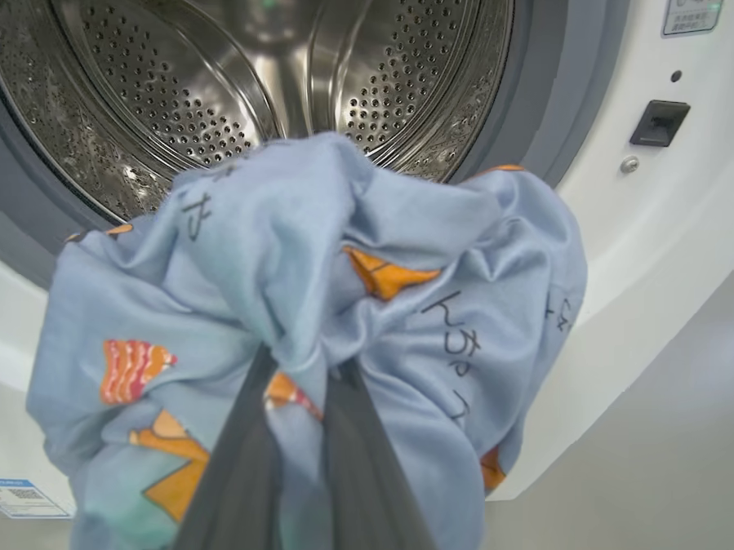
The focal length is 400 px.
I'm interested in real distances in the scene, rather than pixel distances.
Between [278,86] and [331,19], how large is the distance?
9.8 cm

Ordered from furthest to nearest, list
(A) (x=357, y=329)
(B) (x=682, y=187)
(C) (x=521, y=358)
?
(B) (x=682, y=187), (C) (x=521, y=358), (A) (x=357, y=329)

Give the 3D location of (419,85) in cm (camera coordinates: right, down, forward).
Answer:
(6.7, -24.1, 51.6)

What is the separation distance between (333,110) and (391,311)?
1.600 feet

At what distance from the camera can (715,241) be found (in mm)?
245

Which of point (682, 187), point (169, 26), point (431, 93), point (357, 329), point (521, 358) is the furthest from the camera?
point (431, 93)

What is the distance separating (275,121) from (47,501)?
501 mm

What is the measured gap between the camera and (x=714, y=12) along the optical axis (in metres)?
0.172

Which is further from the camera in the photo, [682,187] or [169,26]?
[169,26]

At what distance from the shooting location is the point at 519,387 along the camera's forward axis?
4.43 inches

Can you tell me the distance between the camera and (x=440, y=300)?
10.4 cm

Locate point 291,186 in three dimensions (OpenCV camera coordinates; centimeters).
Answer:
(-1.6, -1.9, 8.5)

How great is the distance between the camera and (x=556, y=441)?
0.413 m

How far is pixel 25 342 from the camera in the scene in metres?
0.236

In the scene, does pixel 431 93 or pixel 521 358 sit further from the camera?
pixel 431 93

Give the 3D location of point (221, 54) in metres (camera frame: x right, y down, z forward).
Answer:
(-0.169, -0.259, 0.446)

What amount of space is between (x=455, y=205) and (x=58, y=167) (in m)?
0.263

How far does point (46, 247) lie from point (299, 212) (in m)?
0.199

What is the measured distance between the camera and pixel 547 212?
12.0cm

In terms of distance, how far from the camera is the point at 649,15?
0.170m

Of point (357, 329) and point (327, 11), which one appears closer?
point (357, 329)

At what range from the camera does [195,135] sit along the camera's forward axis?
1.630 feet

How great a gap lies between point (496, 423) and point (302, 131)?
1.602 feet
